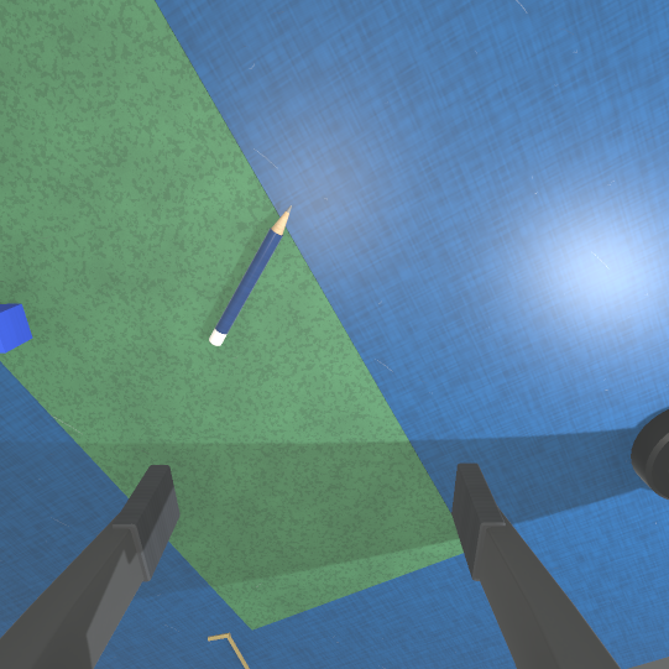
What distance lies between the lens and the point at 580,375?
0.334m

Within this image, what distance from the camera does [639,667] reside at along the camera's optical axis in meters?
1.556

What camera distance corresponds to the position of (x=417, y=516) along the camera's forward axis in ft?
1.278

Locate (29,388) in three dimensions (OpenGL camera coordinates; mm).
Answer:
(-254, -46, -346)

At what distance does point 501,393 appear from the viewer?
0.341m

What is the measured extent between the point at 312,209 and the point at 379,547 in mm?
325

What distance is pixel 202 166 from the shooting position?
27.9 centimetres

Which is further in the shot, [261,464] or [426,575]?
[426,575]

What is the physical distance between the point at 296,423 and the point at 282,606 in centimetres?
23.2

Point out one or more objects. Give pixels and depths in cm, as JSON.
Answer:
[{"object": "pen", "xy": [249, 280], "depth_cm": 29.7}, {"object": "hex key", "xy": [234, 646], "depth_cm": 46.4}, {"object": "block", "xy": [9, 328], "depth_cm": 30.5}]

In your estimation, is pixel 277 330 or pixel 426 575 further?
pixel 426 575

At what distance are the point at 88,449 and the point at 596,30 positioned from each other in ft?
1.600

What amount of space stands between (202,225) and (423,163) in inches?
6.27

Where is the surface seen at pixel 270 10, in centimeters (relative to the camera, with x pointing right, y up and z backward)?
(-3.8, 19.4, -24.8)

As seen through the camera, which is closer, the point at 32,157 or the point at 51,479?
the point at 32,157

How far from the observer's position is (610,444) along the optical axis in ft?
1.175

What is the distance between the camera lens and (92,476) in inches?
15.03

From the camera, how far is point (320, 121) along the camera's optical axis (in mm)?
269
